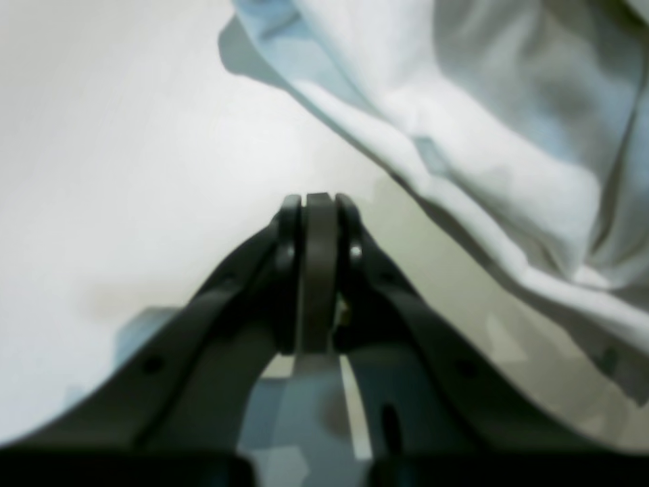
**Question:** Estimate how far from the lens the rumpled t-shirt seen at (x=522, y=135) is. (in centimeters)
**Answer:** 12.6 centimeters

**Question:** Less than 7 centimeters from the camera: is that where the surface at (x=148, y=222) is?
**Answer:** no

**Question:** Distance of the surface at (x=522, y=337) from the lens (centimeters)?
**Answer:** 14.1 centimeters

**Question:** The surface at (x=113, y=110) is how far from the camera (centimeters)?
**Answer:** 10.1 centimeters

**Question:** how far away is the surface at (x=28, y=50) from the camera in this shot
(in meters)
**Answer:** 0.096 meters

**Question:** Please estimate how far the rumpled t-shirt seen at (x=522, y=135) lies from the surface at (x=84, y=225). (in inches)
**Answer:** 5.5 inches

